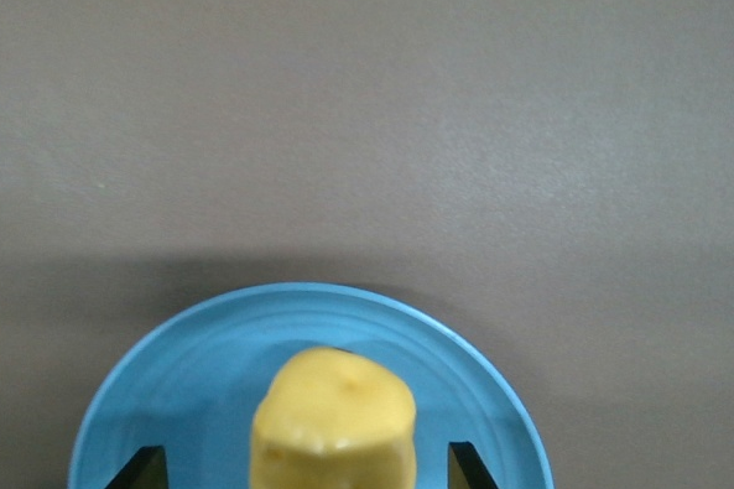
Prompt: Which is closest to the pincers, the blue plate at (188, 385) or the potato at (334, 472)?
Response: the potato

